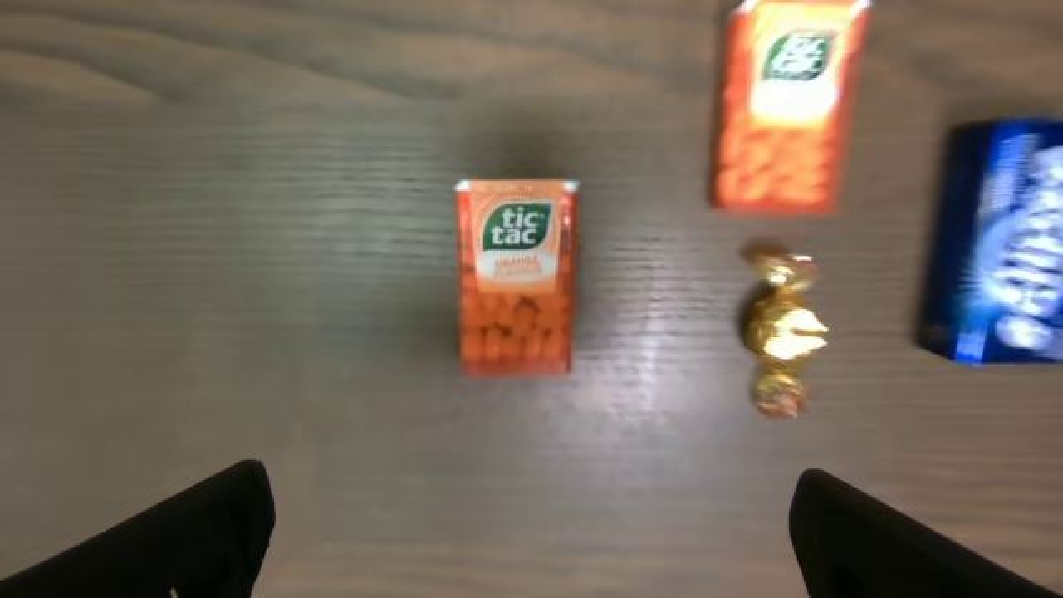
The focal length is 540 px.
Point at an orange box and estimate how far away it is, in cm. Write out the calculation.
Pixel: (515, 213)
Edge pixels: (517, 181), (517, 372)
Apparent size = 372 - 181 = 191 px
True size ≈ 6.3 cm
Distance = focal length * true size / apparent size = 540 * 6.3 / 191 = 17.8 cm
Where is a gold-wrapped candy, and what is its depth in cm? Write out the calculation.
Pixel: (784, 329)
Edge pixels: (786, 254), (786, 416)
Apparent size = 416 - 254 = 162 px
True size ≈ 5.6 cm
Distance = focal length * true size / apparent size = 540 * 5.6 / 162 = 18.7 cm
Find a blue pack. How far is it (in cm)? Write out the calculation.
Pixel: (990, 323)
Edge pixels: (990, 123), (990, 361)
Apparent size = 361 - 123 = 238 px
True size ≈ 7.5 cm
Distance = focal length * true size / apparent size = 540 * 7.5 / 238 = 17.0 cm
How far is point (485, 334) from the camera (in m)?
0.179
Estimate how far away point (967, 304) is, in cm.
17.3
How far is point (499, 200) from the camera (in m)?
0.166
